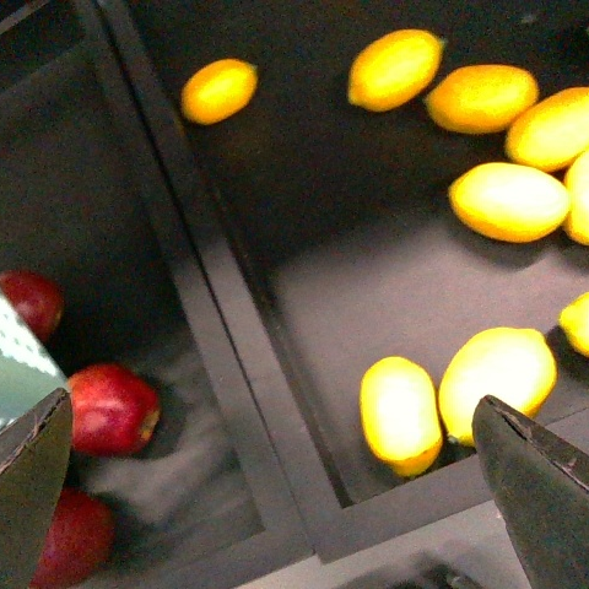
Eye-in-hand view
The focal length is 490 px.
<question>If the camera turned away from the lemon by mistake, from which edge of the view would the lemon leave, right or left?</question>
<answer>right</answer>
<question>Of the two upright gridlines in a rule-of-thirds overlay, which one, left or right, is more distant from the lemon?</question>
<answer>left</answer>
